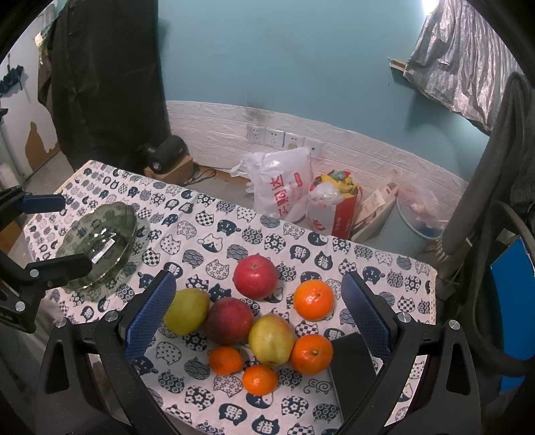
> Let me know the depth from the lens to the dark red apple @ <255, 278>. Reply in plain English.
I'd say 296 mm.
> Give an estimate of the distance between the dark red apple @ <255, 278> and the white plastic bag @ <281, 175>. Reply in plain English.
Estimated: 548 mm.
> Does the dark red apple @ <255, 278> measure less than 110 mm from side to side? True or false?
True.
